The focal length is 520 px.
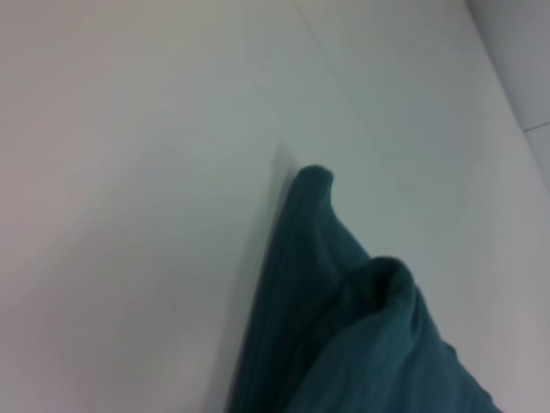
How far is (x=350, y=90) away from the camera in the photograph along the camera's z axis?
35.2cm

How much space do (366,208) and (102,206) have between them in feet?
0.641

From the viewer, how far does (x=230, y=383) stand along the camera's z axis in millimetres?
188

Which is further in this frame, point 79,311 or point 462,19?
point 462,19

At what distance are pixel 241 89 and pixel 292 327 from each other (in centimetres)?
11.0

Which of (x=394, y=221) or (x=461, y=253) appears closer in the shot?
(x=394, y=221)

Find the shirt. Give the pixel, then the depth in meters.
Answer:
(361, 327), 0.205 meters

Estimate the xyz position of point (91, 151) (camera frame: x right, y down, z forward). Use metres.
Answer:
(-0.055, -0.018, 0.164)

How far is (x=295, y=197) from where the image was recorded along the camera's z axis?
0.247 metres

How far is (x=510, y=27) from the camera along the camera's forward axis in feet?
2.787

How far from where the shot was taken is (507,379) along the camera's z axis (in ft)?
1.525

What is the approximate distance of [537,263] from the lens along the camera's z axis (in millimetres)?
730

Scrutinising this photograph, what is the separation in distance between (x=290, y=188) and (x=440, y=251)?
207 millimetres

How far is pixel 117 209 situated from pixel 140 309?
0.032 meters

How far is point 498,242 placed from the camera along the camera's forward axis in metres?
0.581

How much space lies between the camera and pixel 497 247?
566mm

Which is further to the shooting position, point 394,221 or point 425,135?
point 425,135

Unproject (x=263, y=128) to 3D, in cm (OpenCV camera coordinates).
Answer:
(-0.3, -3.9, 24.9)
